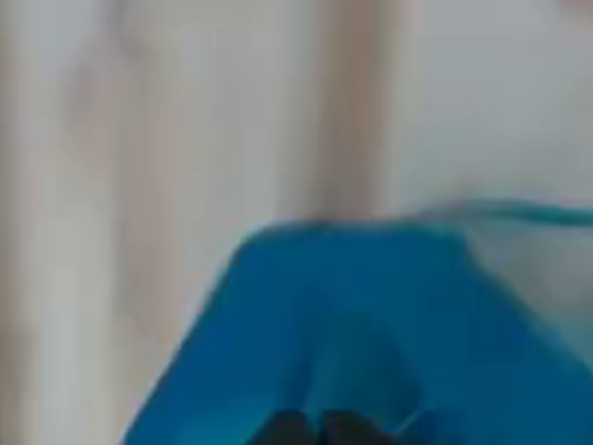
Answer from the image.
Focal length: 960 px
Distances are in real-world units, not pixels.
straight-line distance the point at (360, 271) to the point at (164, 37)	14.0 cm.
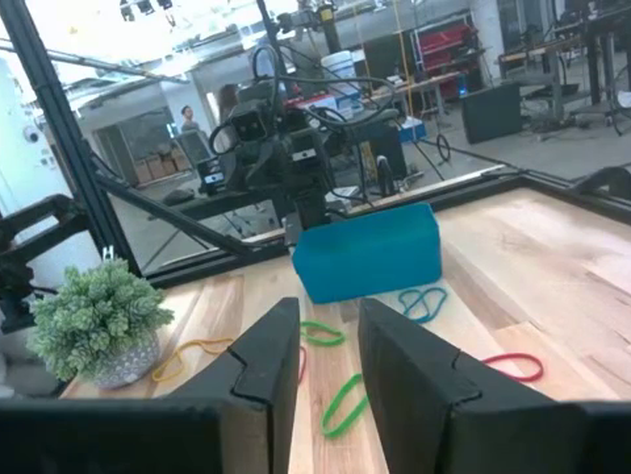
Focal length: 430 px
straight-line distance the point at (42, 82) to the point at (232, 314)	48.0 cm.
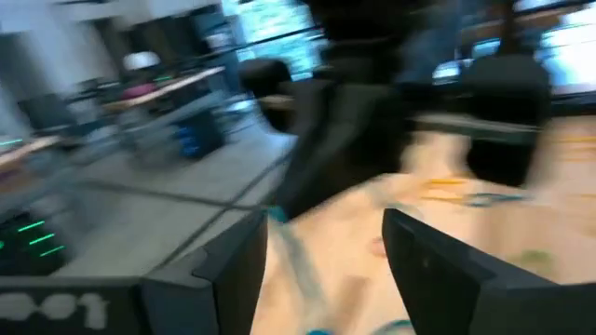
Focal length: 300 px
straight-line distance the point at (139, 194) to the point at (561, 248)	335.1 cm.
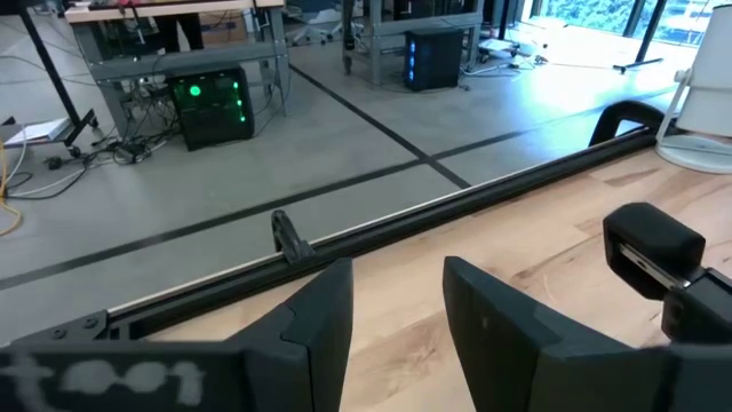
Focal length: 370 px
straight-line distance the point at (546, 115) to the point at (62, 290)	318.1 cm.
